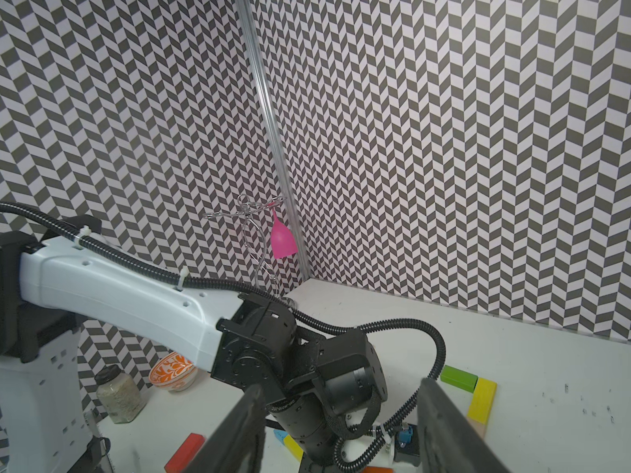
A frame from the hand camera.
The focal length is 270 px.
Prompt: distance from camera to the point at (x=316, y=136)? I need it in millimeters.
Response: Its depth is about 808 mm.

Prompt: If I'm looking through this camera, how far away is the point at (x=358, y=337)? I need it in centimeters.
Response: Looks like 26.3 cm.

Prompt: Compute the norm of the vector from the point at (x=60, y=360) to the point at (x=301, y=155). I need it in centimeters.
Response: 72.3 cm

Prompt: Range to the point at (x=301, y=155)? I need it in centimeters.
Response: 87.2 cm.

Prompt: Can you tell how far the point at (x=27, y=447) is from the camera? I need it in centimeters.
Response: Close to 31.4 cm.

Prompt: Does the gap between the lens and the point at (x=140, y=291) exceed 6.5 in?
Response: yes

